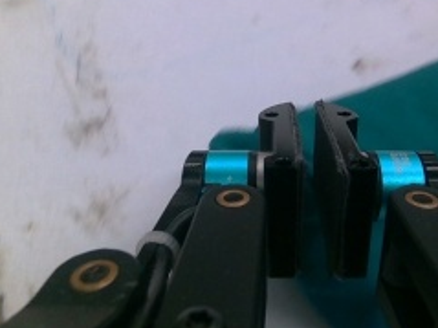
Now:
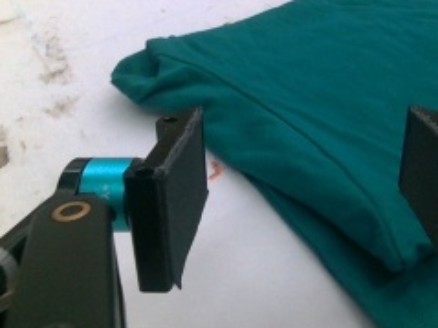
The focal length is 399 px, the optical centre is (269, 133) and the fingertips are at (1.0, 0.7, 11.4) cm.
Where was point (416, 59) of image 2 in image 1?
out of view
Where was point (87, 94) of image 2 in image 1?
[142, 184]
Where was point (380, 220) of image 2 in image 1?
out of view
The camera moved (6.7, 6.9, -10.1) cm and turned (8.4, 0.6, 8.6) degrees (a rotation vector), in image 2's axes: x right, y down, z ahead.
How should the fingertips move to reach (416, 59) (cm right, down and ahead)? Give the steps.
Match in image 1: out of view, so can't triangulate
Depth by eye ≈ 23.5 cm
Right of the camera = (x − centre x) × depth ÷ focal length = (416 − 269) × 23.5 ÷ 399 = 8.7 cm
Down from the camera = (y − centre y) × depth ÷ focal length = (59 − 133) × 23.5 ÷ 399 = -4.4 cm
From the fingertips = (right, down, depth) − fingertips = (8.7, -4.4, 23.5) − (1.0, 0.7, 11.4) = (7.7, -5.1, 12.1) cm
Between the fingers? no
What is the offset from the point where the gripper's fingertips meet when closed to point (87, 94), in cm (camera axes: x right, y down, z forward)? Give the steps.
Match in image 1: (142, 184)
Lens distortion: small
Corrected for the turn = (142, 184) rotated by (-8.4, -0.6, -8.6) degrees = (147, 265)
Shift in y = 265 − 94 = 171 px
Pixels from centre = 265 − 133 = 132 px
Depth = (focal length × move down − pixels from centre × move ahead) ÷ shift = (399 × 6.9 − 132 × (-10.1)) ÷ 171 = (2753.1 − (-1333.2)) ÷ 171 = 4086.3 ÷ 171 = 23.9 cm
Right of the camera = (x − centre x) × depth ÷ focal length = (87 − 269) × 23.9 ÷ 399 = -10.9 cm
Down from the camera = (y − centre y) × depth ÷ focal length = (94 − 133) × 23.9 ÷ 399 = -2.3 cm
From the fingertips = (right, down, depth) − fingertips = (-10.9, -2.3, 23.9) − (1.0, 0.7, 11.4) = (-11.9, -3.0, 12.5) cm
Between the fingers? no
